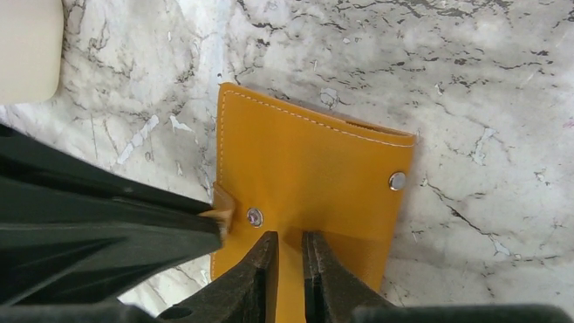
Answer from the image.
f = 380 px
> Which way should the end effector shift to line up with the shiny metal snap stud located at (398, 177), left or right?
Right.
